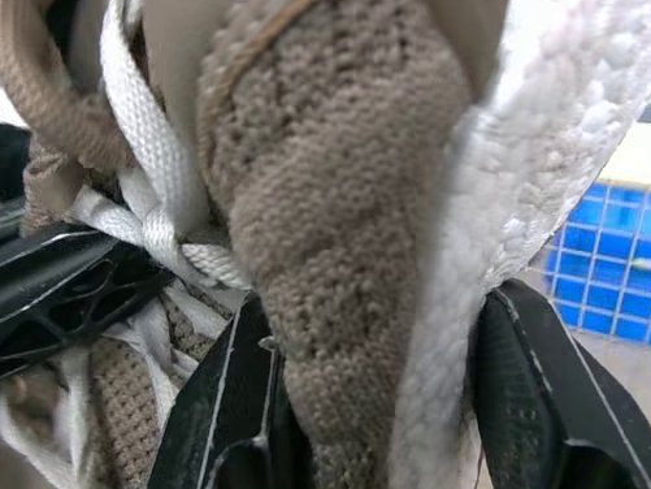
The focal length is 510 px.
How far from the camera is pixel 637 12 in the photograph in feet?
0.217

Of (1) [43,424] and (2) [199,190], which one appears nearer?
(2) [199,190]

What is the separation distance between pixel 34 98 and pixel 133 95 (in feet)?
0.048

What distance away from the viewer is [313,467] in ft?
0.212

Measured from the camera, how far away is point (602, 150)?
0.075 metres

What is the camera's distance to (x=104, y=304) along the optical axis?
0.101 m

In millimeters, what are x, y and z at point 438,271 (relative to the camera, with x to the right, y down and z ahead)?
(15, 4, 66)

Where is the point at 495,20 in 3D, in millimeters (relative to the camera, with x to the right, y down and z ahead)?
(20, -27, 59)

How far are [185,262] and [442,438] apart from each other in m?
0.048

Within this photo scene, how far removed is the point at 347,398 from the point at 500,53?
4.5 centimetres

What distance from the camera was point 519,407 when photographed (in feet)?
0.219

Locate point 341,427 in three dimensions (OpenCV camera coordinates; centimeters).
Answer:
(0.2, 2.2, 6.0)

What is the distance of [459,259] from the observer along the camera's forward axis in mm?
70

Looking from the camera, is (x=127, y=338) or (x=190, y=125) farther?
(x=127, y=338)

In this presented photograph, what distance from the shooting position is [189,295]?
10.1cm

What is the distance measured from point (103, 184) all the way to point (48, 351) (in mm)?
38

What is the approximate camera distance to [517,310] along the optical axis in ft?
0.241

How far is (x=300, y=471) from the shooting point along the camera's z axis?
0.065 m

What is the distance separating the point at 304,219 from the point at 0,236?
86mm

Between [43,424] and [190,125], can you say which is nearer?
[190,125]

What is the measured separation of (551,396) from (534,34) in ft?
0.148
